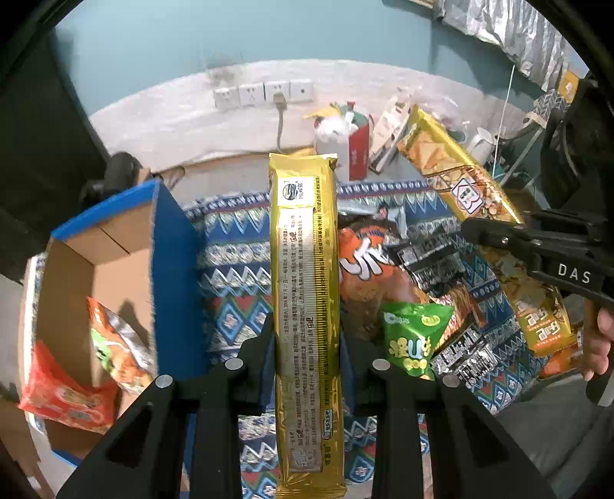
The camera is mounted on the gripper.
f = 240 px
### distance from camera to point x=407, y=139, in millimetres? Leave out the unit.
158

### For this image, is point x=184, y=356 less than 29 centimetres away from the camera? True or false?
True

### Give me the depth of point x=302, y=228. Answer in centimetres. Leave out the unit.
10.9

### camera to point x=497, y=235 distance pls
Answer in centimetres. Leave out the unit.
11.5

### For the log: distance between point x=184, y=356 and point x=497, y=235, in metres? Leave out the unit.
0.259

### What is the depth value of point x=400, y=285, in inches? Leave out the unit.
9.4

